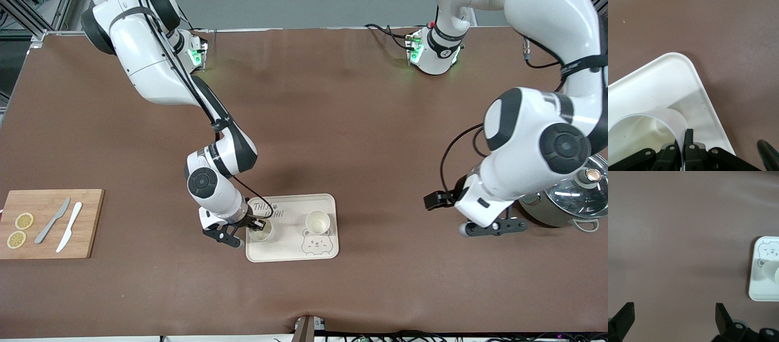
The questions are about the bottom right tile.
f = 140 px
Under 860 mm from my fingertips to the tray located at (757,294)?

yes

